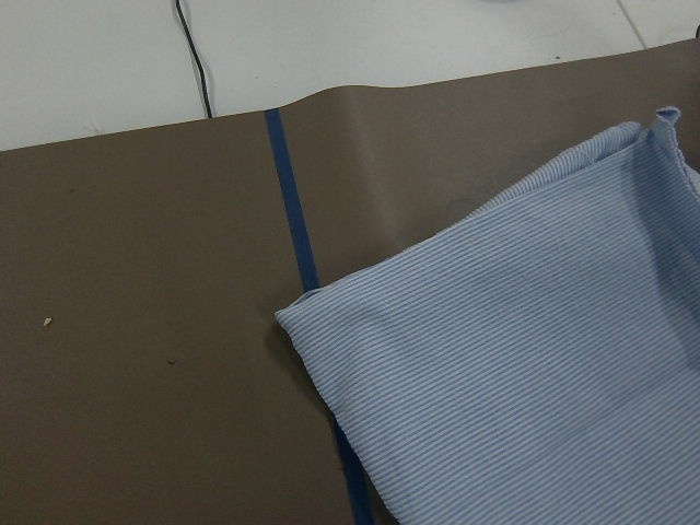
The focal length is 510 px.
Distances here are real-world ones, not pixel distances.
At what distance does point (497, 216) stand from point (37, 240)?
0.278m

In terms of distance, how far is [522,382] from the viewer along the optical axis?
292 mm

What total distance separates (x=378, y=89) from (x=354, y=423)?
0.754ft

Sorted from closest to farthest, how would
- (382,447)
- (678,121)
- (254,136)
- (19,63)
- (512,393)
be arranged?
(382,447) → (512,393) → (254,136) → (678,121) → (19,63)

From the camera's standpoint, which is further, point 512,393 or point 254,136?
point 254,136

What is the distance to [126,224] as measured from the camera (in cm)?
31.5

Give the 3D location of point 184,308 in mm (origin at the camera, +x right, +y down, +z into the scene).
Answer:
(-97, 25, 298)

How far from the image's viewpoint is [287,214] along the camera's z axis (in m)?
0.324

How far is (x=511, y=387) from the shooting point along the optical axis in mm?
290

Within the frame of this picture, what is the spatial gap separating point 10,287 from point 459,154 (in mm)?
292

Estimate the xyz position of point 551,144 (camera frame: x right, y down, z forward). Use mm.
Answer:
(141, -85, 357)

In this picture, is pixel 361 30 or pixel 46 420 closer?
pixel 46 420

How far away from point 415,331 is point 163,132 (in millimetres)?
212

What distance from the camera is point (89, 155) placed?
1.087ft

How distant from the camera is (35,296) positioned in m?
0.295

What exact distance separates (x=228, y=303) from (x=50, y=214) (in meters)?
0.126

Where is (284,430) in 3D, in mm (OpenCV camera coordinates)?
(-36, 90, 277)

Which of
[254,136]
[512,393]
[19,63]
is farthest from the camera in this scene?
[19,63]

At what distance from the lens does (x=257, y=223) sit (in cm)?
32.0

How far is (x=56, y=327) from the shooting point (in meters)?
0.290

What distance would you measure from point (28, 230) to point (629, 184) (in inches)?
15.07

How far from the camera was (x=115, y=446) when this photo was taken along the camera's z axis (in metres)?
0.268

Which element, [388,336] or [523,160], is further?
[523,160]
